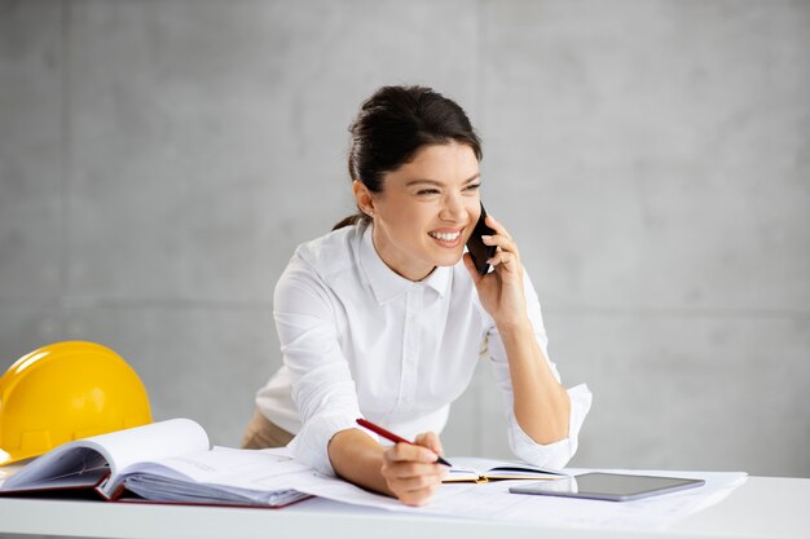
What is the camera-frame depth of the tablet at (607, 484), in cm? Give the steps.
Edge pixels: (510, 491), (704, 480)
Physical size parallel to the image plane ≈ 26.2 cm
Apparent size = √((704 − 510)² + (491 − 480)²) = 194 px
Focal length ≈ 1780 px
Depth = focal length × physical size / apparent size = 1780 × 26.2 / 194 = 240.4 cm
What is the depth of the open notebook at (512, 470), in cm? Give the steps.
Edge pixels: (446, 474), (567, 474)
Physical size parallel to the image plane ≈ 17.1 cm
Apparent size = 567 − 446 = 121 px
Depth = focal length × physical size / apparent size = 1780 × 17.1 / 121 = 251.6 cm
